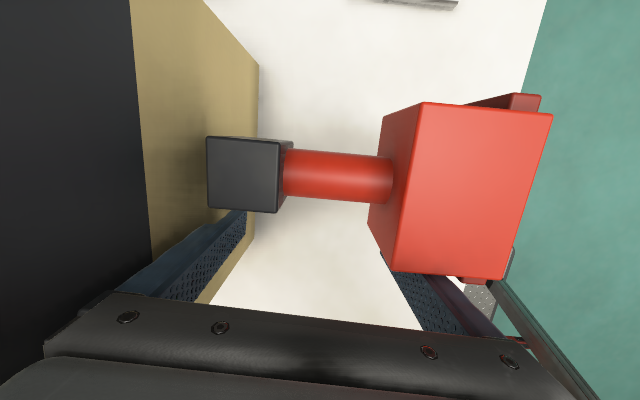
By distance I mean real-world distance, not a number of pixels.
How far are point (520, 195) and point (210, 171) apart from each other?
6.37 inches

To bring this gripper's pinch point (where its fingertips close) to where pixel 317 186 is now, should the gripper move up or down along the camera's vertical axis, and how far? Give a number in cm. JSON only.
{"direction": "up", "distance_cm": 3.5}

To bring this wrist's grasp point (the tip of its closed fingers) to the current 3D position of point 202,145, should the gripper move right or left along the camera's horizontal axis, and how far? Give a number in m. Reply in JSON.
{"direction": "left", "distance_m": 0.077}

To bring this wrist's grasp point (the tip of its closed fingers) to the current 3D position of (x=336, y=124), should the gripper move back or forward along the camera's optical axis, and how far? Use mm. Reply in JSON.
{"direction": "forward", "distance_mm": 86}

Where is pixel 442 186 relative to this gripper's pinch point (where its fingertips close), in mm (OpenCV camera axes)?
(66, -34, -86)

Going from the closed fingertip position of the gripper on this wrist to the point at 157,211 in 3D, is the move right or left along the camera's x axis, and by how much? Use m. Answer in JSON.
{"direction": "left", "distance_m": 0.080}

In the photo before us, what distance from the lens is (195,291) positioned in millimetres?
118

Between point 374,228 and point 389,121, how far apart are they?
76 millimetres

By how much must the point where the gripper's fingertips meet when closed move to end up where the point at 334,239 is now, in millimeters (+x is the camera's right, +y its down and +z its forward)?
(24, 28, 125)

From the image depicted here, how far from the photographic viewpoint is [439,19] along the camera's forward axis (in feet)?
0.86

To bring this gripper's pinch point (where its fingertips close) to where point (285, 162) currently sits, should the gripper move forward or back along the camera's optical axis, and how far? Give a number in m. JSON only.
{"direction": "back", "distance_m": 0.064}

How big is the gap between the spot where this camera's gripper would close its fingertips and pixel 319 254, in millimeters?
140

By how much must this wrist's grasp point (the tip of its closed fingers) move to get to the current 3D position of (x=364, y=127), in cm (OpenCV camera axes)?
(5.9, -11.7, 8.7)

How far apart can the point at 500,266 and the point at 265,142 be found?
5.70 inches

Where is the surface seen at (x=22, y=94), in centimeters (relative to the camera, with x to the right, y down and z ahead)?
(-8.0, -2.8, 6.4)

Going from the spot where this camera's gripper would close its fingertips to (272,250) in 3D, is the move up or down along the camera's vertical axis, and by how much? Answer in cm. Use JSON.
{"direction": "down", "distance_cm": 4.5}

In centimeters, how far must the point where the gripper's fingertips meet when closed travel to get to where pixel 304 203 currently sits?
11.6

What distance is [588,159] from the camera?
1.13m

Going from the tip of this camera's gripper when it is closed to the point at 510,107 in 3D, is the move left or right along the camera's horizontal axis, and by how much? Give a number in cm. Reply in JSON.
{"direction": "right", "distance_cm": 10.0}

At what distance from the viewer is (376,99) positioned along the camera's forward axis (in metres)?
0.28
